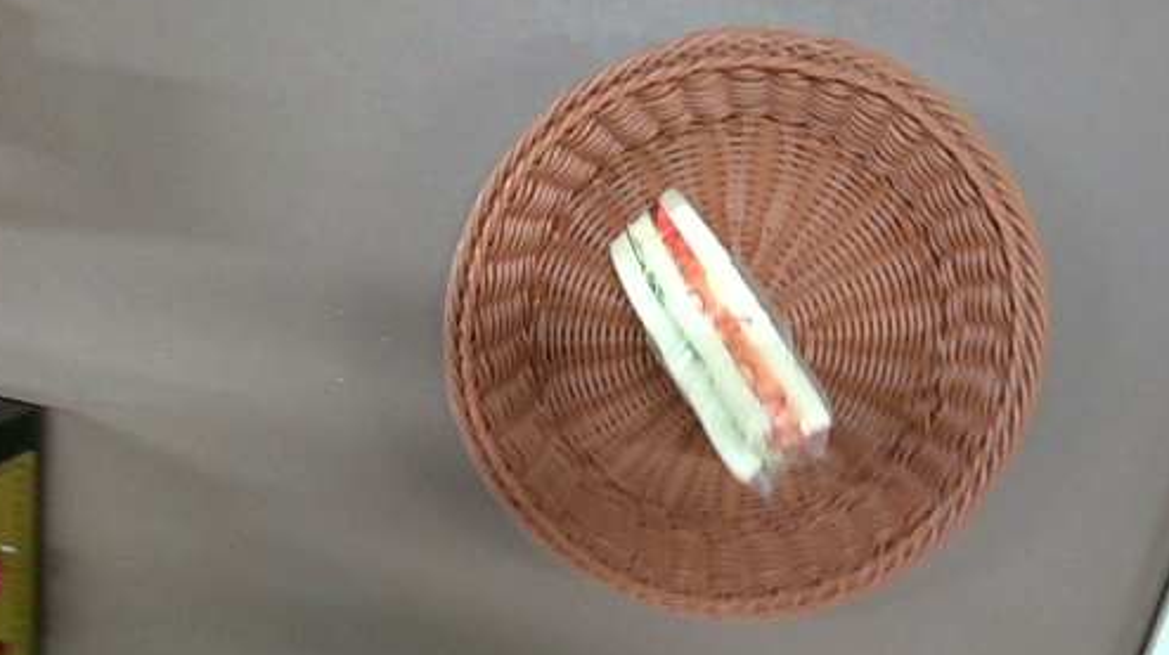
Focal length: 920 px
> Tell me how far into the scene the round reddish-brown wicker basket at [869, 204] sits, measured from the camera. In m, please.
0.466
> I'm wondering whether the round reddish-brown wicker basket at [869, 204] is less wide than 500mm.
yes
